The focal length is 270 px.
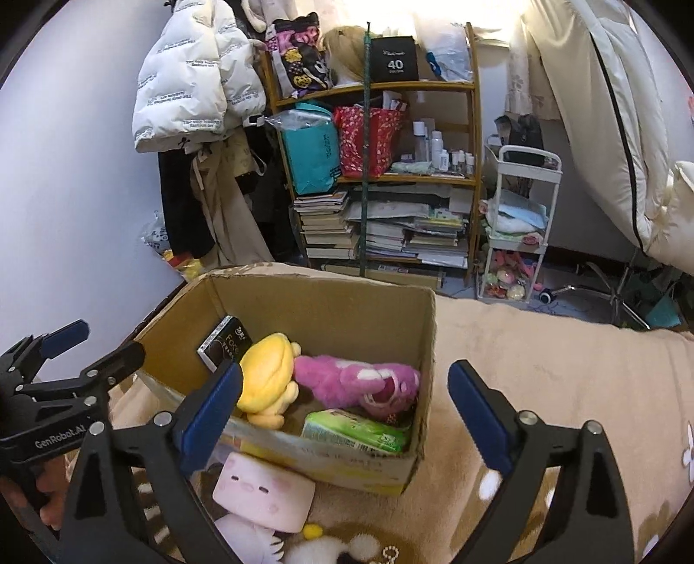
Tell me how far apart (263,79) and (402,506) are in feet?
3.540

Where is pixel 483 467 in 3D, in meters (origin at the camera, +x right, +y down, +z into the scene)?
(0.122, 0.159, 0.175)

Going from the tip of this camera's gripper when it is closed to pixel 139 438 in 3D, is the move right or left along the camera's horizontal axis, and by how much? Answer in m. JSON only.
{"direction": "left", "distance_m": 0.064}

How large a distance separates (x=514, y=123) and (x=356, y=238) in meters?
0.706

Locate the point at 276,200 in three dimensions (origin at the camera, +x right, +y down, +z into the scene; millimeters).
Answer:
(-298, -375, 1075)

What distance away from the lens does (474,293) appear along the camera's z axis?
0.937 metres

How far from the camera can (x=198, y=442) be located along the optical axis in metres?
0.065

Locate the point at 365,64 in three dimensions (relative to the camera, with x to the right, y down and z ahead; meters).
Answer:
(0.057, -0.668, 0.593)

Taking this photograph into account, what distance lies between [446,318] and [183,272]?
42.54 inches

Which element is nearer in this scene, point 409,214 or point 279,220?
point 409,214

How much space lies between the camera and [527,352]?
262 mm

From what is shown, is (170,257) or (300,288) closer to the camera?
(300,288)

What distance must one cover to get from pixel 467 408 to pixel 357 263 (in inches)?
38.52

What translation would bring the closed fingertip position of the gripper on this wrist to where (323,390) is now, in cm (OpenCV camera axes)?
(-2.1, 5.2, 9.1)

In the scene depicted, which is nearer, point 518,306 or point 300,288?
point 300,288

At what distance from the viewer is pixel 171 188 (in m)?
0.781

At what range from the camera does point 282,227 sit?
3.630 feet

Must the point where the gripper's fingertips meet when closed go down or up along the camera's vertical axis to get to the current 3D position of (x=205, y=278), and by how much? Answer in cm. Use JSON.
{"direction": "up", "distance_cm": 4.7}

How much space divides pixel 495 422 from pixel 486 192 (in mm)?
912

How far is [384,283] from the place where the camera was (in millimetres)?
221

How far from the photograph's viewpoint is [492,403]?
0.075 metres

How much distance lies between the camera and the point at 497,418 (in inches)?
2.68

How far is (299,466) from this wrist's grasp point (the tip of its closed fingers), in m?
0.101

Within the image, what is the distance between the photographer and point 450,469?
182 mm

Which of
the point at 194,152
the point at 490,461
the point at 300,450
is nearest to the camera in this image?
the point at 490,461

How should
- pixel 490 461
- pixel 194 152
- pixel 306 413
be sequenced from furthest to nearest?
pixel 194 152 → pixel 306 413 → pixel 490 461

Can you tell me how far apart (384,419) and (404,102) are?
3.005 feet
